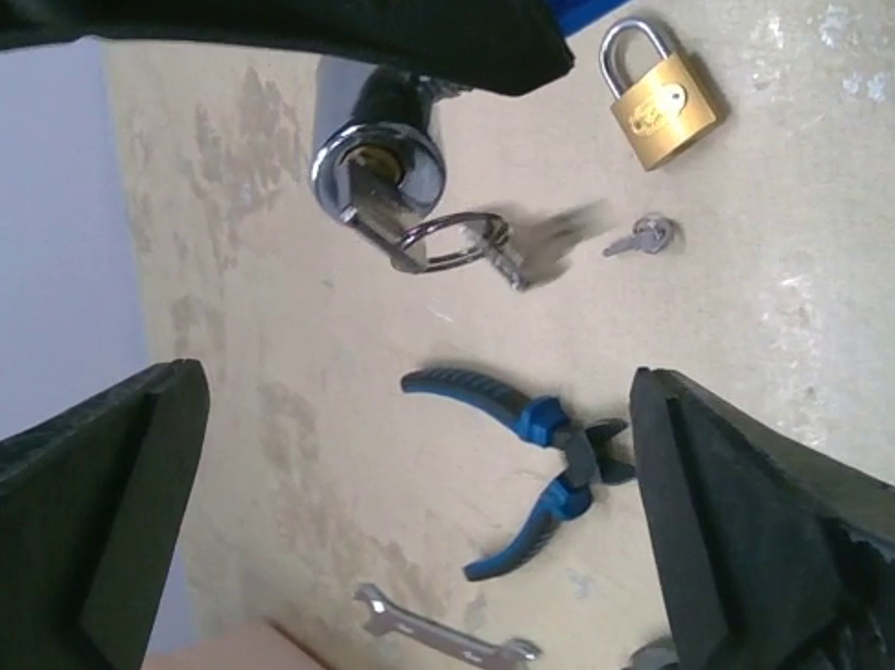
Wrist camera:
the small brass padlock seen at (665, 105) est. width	34 mm
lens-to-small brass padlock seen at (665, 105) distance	299 mm
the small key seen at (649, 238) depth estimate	323 mm
